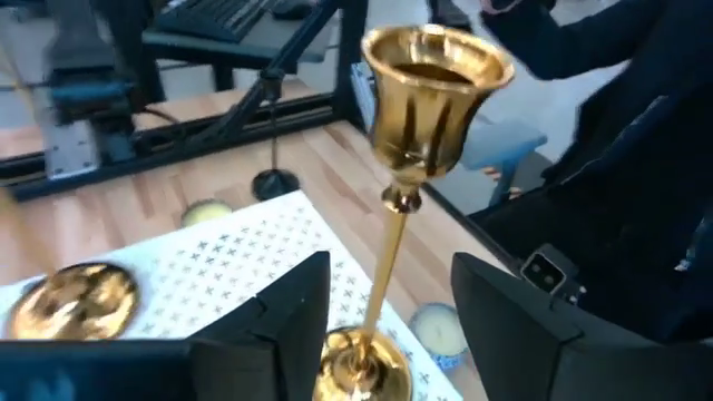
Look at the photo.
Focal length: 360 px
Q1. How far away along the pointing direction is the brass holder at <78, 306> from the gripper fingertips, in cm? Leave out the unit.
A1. 7.7

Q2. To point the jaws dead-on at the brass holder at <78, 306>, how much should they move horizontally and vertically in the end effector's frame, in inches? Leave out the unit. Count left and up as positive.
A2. [6.8, -2.8]

